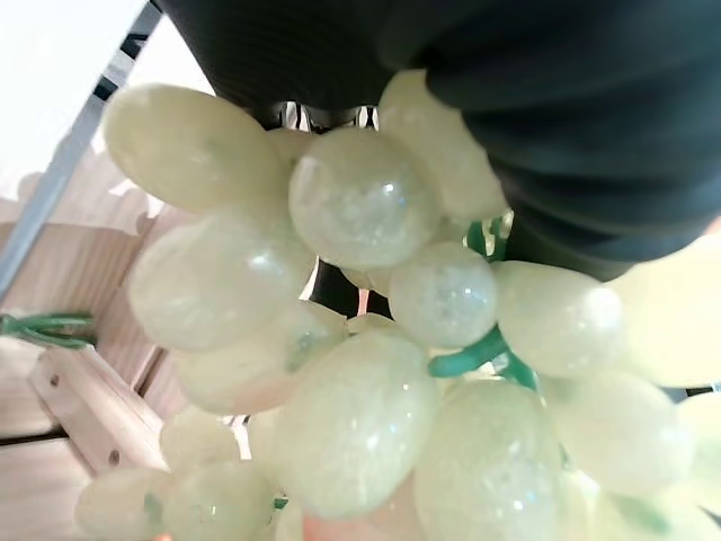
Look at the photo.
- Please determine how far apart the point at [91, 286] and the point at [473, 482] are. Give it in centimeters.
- around 25.7 cm
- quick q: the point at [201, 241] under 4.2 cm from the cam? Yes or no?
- no
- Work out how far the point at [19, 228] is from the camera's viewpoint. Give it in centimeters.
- around 18.4 cm
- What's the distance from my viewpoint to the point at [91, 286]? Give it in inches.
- around 8.9 in
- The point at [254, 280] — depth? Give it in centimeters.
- around 6.5 cm
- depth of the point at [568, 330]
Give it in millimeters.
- around 64 mm
